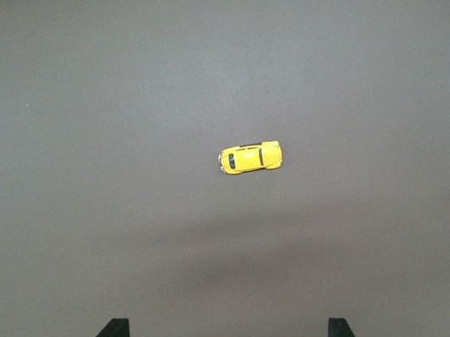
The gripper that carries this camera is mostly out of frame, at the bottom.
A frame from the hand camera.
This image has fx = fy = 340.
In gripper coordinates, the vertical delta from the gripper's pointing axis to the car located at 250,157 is 9.2cm up.
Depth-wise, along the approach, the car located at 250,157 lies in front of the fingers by 41.4cm.
